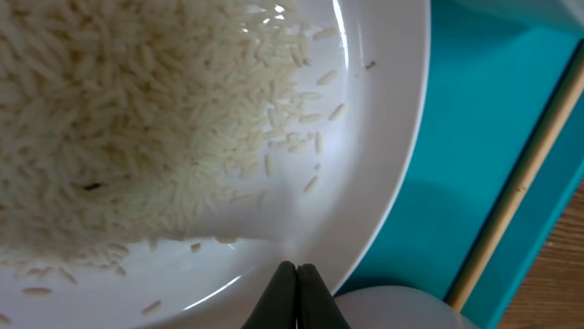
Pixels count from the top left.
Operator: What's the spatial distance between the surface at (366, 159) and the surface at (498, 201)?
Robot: About 79mm apart.
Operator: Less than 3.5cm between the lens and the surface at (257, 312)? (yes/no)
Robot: No.
